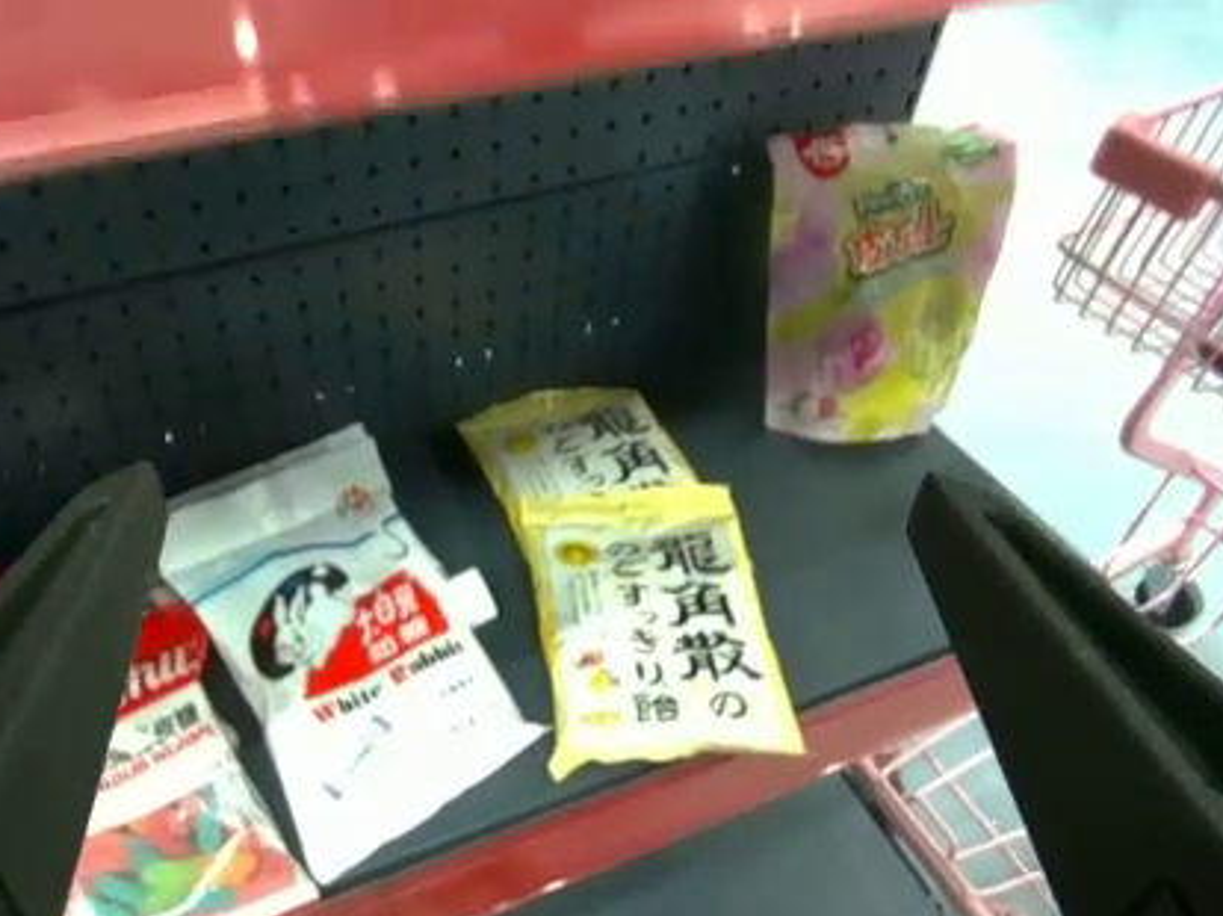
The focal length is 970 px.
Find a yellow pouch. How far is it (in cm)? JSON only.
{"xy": [654, 630], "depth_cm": 53.2}
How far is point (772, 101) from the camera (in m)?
0.599
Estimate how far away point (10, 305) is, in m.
0.506
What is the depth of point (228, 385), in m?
0.585
